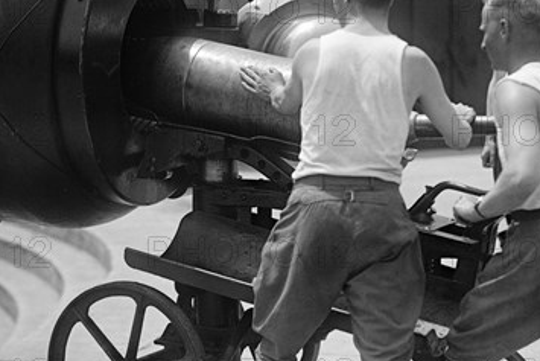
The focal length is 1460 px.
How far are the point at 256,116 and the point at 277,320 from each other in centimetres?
94

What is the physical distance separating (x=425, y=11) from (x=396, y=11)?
360 millimetres

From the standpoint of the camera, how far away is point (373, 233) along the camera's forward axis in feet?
13.8

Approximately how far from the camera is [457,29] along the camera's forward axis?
15154 millimetres

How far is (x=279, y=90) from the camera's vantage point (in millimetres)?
4393

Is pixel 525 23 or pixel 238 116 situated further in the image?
pixel 238 116

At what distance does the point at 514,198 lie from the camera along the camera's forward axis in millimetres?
4004

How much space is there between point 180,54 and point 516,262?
1656 millimetres

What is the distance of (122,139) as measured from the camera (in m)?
5.24

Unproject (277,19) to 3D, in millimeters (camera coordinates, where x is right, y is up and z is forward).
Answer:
(29, 612, 5536)

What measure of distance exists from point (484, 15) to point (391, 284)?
0.82m

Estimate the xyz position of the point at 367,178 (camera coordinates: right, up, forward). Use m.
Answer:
(0.28, 0.00, 4.21)

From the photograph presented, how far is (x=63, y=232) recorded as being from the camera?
10.5 meters

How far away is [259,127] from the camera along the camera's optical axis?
199 inches

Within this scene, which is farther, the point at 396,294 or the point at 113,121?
the point at 113,121

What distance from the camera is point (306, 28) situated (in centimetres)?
544

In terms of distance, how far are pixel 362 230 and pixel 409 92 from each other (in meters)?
0.42

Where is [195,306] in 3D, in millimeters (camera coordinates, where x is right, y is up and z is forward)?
(-276, -468, 5415)

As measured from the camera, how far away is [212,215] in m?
5.31

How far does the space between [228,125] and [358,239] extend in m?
1.07
